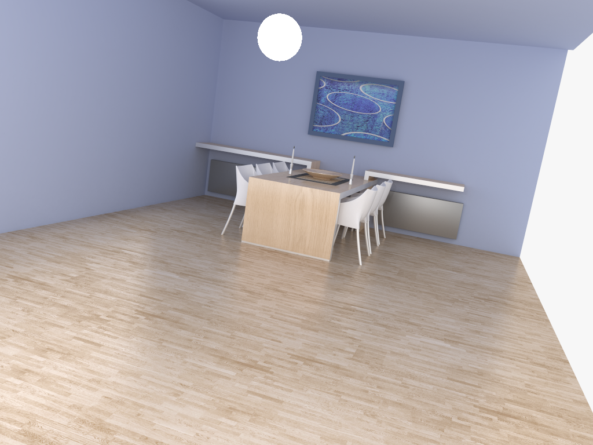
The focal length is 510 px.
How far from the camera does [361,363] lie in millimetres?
3094

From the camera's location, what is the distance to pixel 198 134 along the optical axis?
7708 mm

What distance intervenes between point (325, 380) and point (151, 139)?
4684 millimetres

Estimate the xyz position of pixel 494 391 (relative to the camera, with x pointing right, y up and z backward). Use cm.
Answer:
(115, -98, -299)

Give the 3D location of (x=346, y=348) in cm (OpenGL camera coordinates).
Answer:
(32, -80, -328)

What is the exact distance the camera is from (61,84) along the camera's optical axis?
4981 millimetres

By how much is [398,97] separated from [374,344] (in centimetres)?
452

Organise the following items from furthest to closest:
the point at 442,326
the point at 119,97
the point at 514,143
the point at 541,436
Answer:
the point at 514,143 → the point at 119,97 → the point at 442,326 → the point at 541,436

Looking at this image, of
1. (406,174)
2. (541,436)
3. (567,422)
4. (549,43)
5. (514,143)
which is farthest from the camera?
(406,174)

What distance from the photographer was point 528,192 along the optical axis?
6772 millimetres

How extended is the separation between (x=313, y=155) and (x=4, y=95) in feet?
13.9

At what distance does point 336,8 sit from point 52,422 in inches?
208

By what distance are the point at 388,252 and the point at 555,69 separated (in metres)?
3.17

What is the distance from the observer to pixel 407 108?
7.10 meters

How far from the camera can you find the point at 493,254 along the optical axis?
22.6 feet

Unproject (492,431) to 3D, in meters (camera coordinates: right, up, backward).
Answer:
(0.98, -1.04, -2.55)

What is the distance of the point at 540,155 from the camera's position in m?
6.66

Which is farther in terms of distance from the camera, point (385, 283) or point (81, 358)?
point (385, 283)

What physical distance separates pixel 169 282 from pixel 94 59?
277 cm

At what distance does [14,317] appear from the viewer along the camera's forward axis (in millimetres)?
3047

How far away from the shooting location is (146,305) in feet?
11.5

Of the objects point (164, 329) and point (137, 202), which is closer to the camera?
point (164, 329)
